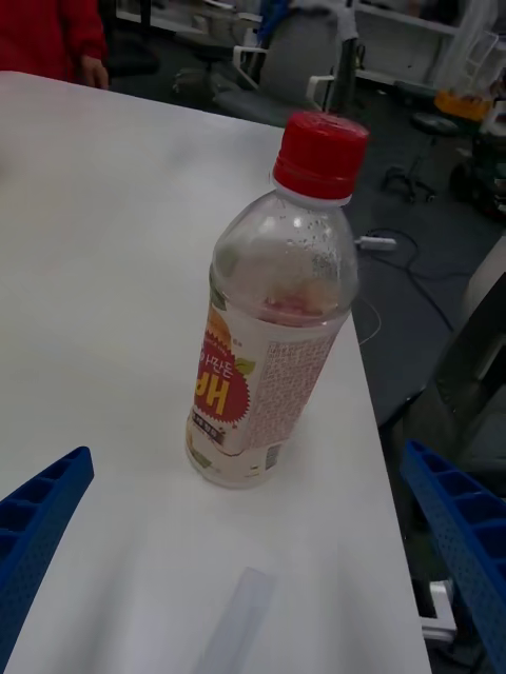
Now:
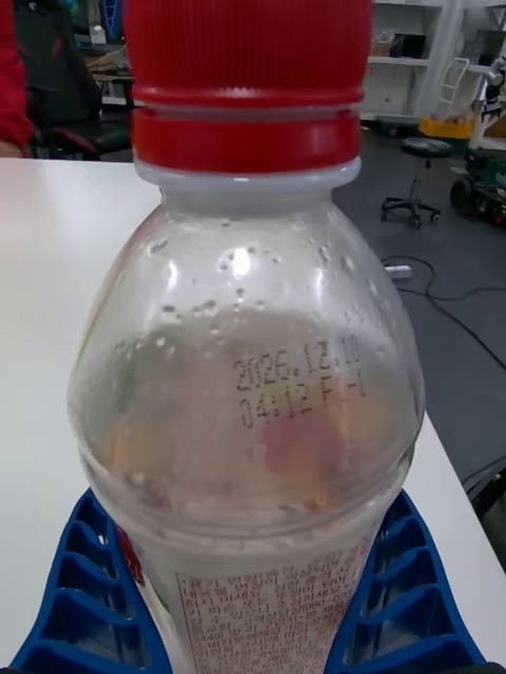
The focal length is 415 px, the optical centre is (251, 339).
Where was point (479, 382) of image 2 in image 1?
[435, 356]
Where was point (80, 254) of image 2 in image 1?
[107, 181]
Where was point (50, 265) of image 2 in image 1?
[82, 187]
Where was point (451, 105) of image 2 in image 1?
[472, 83]
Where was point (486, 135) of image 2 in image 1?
[497, 121]
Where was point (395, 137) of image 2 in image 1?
[410, 107]
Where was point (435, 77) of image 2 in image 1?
[461, 50]
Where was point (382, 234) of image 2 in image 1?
[377, 204]
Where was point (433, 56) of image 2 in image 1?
[464, 25]
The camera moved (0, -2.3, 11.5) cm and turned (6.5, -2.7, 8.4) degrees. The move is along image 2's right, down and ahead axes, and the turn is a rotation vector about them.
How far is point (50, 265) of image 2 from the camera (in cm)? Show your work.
Match in image 1: (82, 187)
Lens distortion: small
With the camera's turn undone = (82, 187) rotated by (-6.5, 2.7, -8.4) degrees = (93, 264)
Parallax in x = 93 − 50 = 43 px
Pixels from centre = 93 − 251 = -158 px
Depth = (focal length × move right − pixels from centre × move ahead) / parallax = (415 × 0 − (-158) × 11.5) / 43 = (0 − (-1817)) / 43 = 1817 / 43 = 42.3 cm
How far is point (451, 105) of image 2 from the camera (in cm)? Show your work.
Match in image 1: (472, 83)
Lens distortion: small
With the camera's turn undone = (472, 83) rotated by (-6.5, 2.7, -8.4) degrees = (447, 110)
Parallax in y = 110 − 105 = 5 px, too small to triangulate
Estimated depth ≈ 395.2 cm
